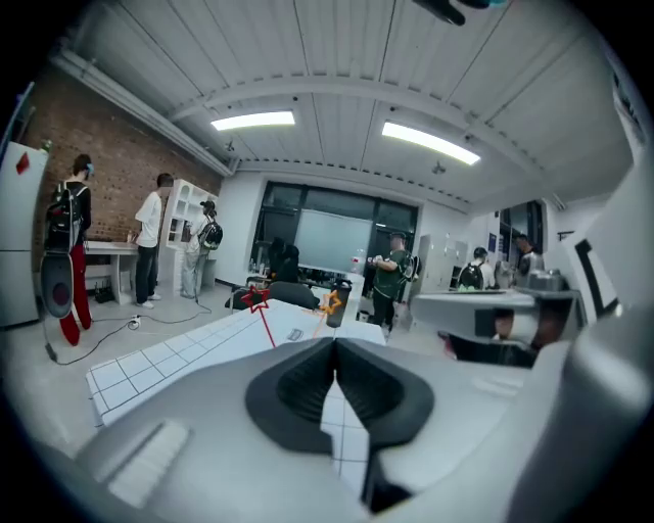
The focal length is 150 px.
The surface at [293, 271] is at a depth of 2141 mm.
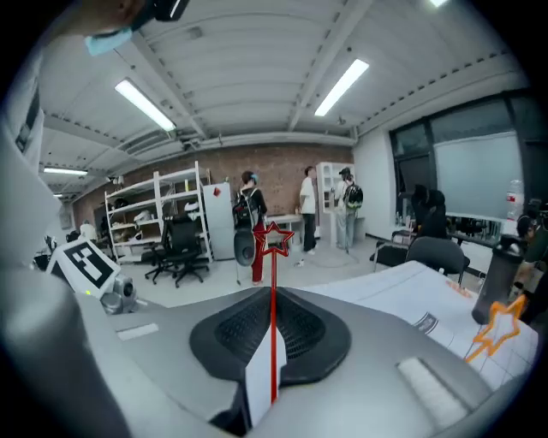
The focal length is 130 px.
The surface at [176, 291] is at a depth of 1501 mm.
